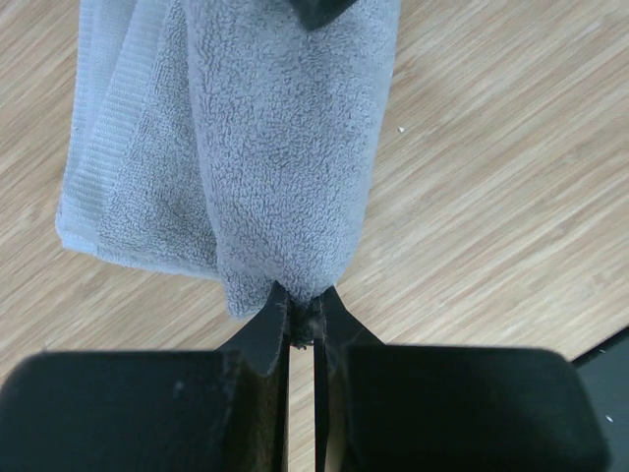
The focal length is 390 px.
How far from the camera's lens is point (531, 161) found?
0.171 metres

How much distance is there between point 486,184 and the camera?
0.569 ft

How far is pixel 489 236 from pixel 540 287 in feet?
0.123

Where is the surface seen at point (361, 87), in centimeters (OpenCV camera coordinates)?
(1.5, -4.8, 12.2)

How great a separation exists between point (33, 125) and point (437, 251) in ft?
0.611

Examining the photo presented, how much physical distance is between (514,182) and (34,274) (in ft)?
0.739

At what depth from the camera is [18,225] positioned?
0.173 m

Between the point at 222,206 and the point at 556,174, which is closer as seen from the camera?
the point at 222,206

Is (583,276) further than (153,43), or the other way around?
(583,276)

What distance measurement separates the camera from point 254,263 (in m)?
0.130

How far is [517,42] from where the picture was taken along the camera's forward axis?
6.29 inches

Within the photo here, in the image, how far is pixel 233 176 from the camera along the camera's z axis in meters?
0.126

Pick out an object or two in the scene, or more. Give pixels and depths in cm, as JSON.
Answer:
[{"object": "grey towel", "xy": [285, 147], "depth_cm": 12.3}]

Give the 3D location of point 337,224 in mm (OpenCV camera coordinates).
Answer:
(7, -4, 127)

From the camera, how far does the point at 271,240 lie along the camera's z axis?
0.126 metres

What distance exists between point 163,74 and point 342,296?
0.120 meters

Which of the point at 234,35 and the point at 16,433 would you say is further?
the point at 234,35

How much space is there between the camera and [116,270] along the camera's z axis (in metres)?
0.179
